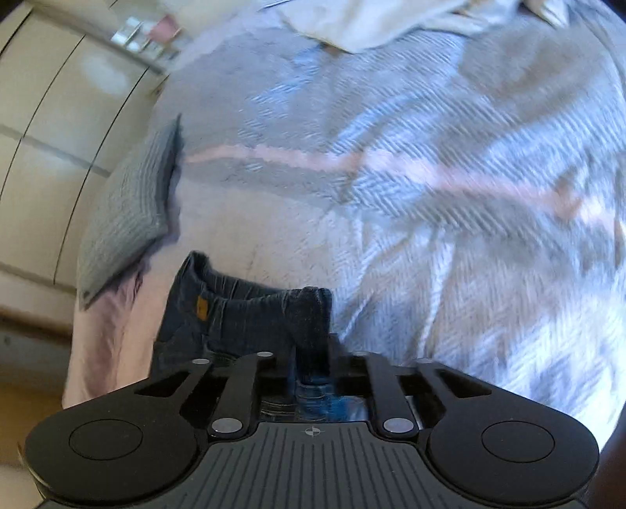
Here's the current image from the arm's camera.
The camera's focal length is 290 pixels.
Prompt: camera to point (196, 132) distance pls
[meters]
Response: The depth is 0.552 m.

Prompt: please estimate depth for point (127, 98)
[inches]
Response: Around 44.6 in.

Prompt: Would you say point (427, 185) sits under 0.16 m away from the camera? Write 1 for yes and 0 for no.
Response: 0

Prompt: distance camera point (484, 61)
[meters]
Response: Depth: 0.182 m.

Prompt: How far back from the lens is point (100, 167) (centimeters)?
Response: It's about 122.7 cm away.

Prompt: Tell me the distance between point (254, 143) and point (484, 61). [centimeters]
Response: Roughly 31.7 cm in a straight line.

